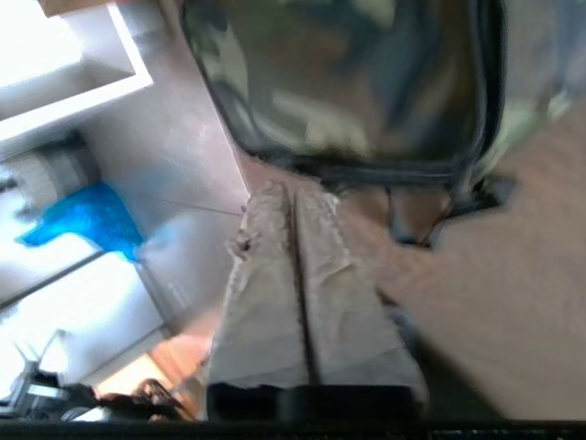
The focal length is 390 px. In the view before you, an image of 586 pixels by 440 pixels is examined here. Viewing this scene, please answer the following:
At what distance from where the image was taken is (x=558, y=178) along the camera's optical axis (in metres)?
0.400

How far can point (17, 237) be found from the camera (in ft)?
7.054

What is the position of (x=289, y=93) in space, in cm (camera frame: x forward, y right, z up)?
(36.2, -0.4, 11.6)

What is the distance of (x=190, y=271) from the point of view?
1.548 metres

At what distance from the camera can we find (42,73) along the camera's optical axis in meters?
0.844

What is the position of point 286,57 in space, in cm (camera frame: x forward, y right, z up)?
(34.3, -0.6, 14.1)

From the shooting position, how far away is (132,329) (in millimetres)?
2846

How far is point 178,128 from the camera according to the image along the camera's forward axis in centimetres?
100.1

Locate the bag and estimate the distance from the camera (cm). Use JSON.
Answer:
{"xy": [351, 85], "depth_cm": 31.1}

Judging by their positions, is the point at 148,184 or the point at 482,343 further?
the point at 148,184

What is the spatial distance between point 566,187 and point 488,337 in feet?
0.813

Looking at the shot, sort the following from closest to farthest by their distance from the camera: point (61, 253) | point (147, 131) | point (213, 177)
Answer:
point (213, 177) < point (147, 131) < point (61, 253)

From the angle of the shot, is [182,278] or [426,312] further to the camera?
[182,278]

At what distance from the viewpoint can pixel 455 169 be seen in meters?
0.285

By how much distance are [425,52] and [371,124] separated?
7.0 cm

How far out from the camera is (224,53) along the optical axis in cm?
40.1

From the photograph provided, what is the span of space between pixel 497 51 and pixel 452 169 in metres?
0.081

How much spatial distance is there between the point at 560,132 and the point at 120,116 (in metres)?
1.293
